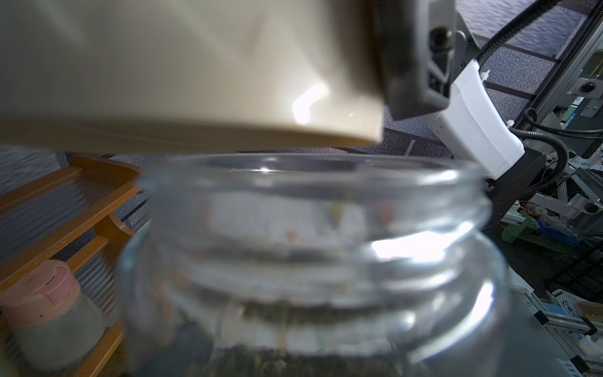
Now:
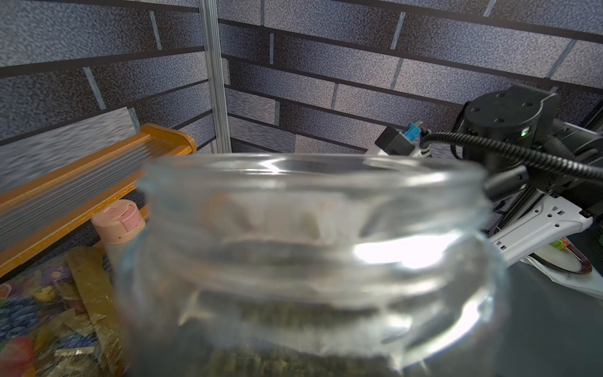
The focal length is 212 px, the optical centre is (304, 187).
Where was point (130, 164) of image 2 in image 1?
[56, 210]
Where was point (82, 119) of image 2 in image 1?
out of view
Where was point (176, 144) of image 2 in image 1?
[123, 180]
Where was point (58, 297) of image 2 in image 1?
out of view
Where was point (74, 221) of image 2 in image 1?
out of view
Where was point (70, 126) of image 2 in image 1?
out of view
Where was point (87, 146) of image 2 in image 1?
out of view
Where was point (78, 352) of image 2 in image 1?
out of view
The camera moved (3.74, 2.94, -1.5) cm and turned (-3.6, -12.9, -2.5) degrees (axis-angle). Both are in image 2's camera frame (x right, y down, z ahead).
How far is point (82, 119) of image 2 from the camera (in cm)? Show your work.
Same point in image 1: out of view, so can't triangulate
Depth ≈ 40.3 cm
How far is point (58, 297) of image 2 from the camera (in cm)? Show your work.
Same point in image 1: out of view, so can't triangulate
Depth ≈ 25.7 cm
